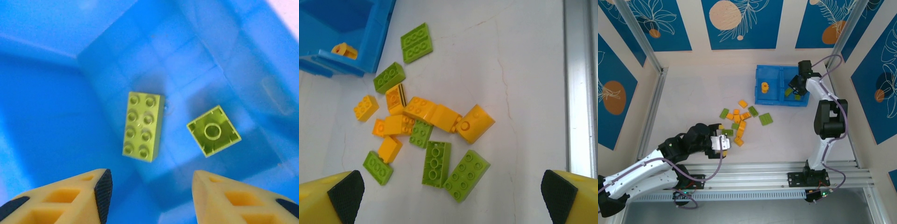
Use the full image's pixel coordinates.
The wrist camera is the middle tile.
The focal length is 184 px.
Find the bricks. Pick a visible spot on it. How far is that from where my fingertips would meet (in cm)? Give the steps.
Where the fingertips would meet: pixel (451, 180), depth ≈ 9.4 cm
Bricks: pixel (435, 163), depth ≈ 26.9 cm
Ahead = object depth - fingertip depth = 26.9 - 9.4 = 17.5 cm
Right of the fingertips ≈ -2.1 cm
Down from the fingertips ≈ 4.1 cm
Total distance = sqrt(ahead^2 + right^2 + down^2) = sqrt(17.5^2 + (-2.1)^2 + 4.1^2) = 18.1 cm
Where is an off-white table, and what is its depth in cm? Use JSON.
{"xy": [523, 70], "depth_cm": 25.6}
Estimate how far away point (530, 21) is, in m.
0.268
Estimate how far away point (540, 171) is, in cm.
21.8
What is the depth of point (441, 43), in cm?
33.8
